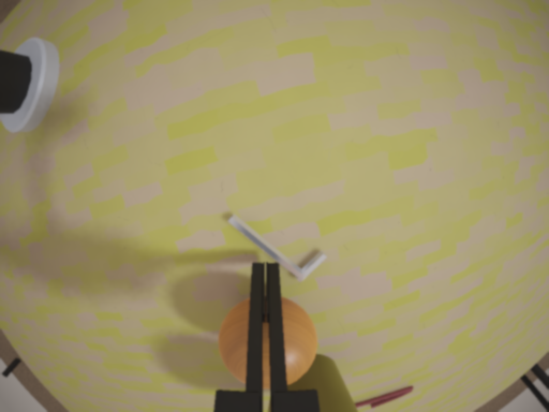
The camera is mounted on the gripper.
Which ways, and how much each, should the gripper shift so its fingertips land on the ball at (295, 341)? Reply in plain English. Should be 16 mm to the right, 17 mm down and 47 mm back.
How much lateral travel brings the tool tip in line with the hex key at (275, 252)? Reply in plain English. 6 mm to the right to line up with the hex key at (275, 252).
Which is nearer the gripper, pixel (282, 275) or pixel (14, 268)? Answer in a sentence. It's pixel (282, 275) that's closer.
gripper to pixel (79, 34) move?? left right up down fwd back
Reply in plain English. To get to pixel (79, 34): 156 mm to the left, 178 mm up and 62 mm forward.
